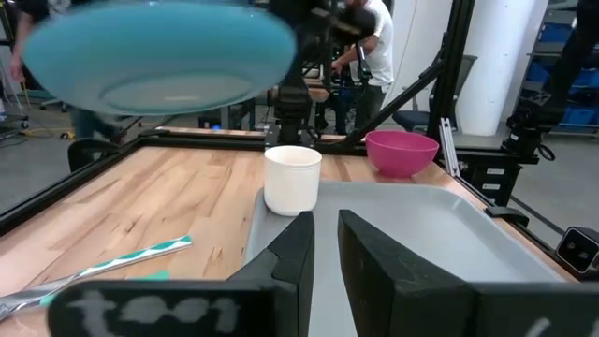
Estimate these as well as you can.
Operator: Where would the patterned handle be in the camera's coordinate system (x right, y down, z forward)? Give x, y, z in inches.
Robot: (-6.3, 3.6, 14.5)
